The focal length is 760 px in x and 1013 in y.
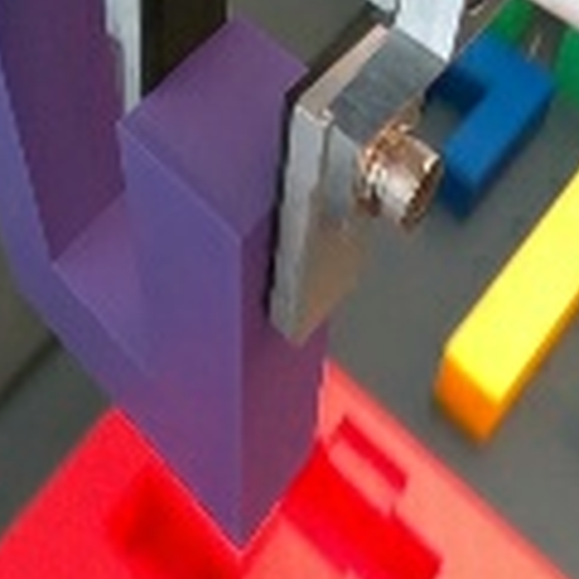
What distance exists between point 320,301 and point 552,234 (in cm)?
37.5

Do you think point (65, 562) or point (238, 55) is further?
point (65, 562)

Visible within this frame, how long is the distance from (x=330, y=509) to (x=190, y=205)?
0.302 meters

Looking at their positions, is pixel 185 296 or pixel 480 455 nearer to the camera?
pixel 185 296

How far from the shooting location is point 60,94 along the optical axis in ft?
0.614

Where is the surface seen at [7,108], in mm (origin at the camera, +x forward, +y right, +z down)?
(178, -68, -33)

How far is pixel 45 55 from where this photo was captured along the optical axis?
179 millimetres

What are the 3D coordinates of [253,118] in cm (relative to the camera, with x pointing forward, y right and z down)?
(14.1, -0.7, -2.3)

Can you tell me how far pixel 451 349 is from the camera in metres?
0.442

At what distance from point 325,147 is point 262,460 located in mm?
84

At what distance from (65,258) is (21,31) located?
0.057 m

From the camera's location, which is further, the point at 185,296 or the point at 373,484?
the point at 373,484

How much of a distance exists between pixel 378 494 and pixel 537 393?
0.139m

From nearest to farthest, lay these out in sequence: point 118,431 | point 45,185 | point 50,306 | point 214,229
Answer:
point 214,229 < point 45,185 < point 50,306 < point 118,431

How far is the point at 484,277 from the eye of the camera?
51.6cm

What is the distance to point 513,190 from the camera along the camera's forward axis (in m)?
0.553

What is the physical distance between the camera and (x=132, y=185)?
0.477 ft

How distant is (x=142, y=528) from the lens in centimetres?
40.3

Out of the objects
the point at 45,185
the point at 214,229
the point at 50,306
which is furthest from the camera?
the point at 50,306

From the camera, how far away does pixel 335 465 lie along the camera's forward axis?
39.6cm

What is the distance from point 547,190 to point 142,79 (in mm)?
458

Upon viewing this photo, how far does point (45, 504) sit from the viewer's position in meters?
0.366

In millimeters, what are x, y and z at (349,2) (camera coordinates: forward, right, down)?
(621, 45, -168)
